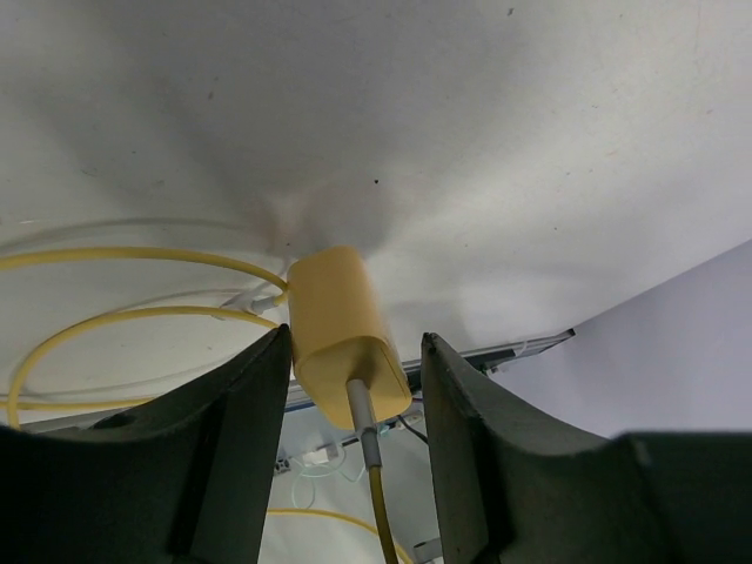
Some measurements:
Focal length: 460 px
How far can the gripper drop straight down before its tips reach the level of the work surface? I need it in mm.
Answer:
Approximately 38 millimeters.
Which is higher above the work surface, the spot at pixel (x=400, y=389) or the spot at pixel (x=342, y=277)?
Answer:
The spot at pixel (x=400, y=389).
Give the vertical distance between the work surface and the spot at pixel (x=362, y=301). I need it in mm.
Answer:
Approximately 32 millimeters.
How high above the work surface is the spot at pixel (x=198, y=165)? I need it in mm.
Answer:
Approximately 0 millimeters.
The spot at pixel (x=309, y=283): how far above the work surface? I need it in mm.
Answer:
Approximately 19 millimeters.
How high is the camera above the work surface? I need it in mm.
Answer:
Approximately 76 millimeters.
